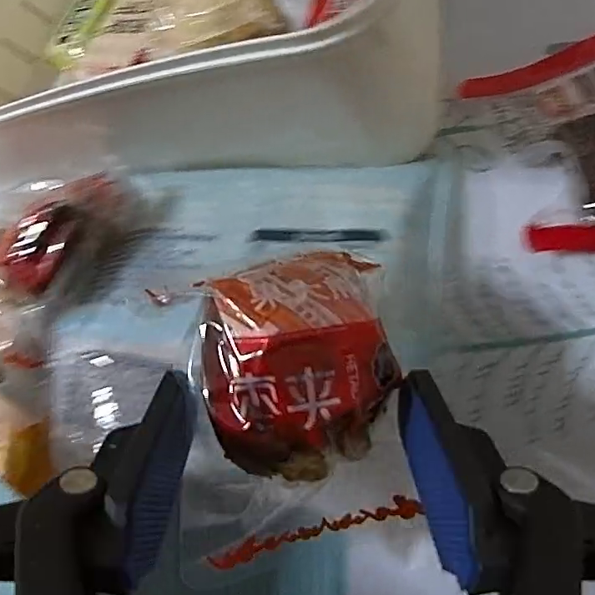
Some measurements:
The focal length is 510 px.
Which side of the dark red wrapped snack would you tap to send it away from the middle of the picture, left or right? right
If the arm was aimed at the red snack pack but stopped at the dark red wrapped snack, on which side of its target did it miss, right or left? left
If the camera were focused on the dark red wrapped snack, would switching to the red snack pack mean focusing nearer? yes
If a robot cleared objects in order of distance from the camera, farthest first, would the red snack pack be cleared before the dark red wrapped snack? no
